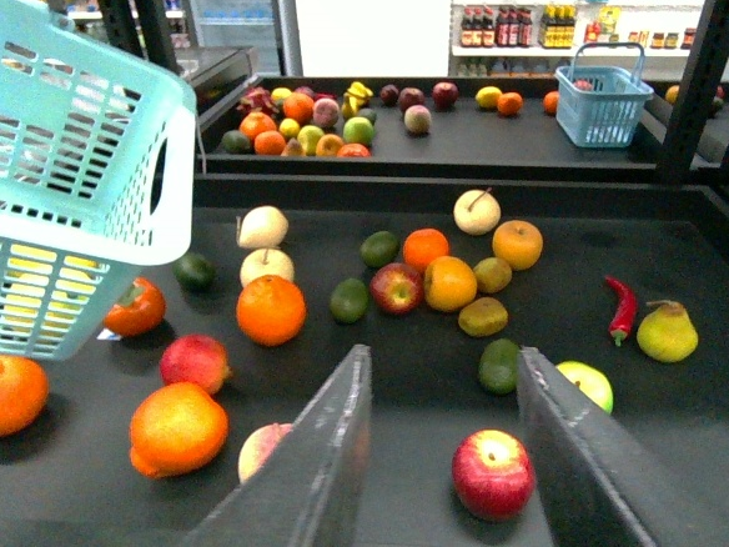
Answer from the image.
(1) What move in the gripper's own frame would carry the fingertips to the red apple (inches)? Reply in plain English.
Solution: Estimate: 3.2 inches to the right, 14.0 inches down and 9.2 inches forward.
